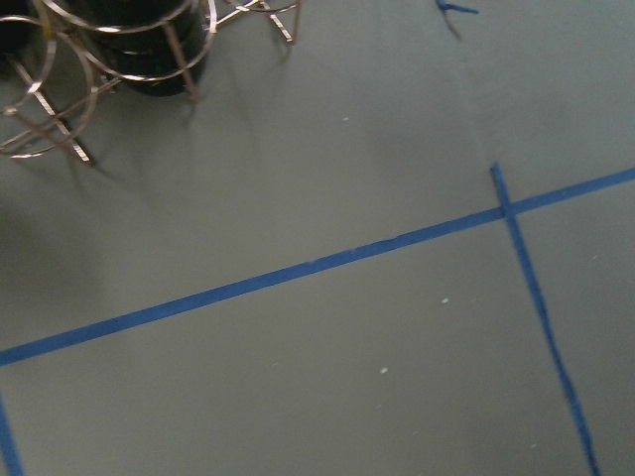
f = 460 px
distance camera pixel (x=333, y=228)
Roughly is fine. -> 0.35 metres
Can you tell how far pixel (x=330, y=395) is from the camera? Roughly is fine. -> 0.34 metres
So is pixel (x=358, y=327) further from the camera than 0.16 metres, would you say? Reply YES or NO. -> YES
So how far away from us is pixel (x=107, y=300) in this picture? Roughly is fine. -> 0.32 metres
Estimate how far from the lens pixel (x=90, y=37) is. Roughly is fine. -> 0.25 metres
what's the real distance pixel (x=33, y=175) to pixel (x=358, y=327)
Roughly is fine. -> 0.25 metres
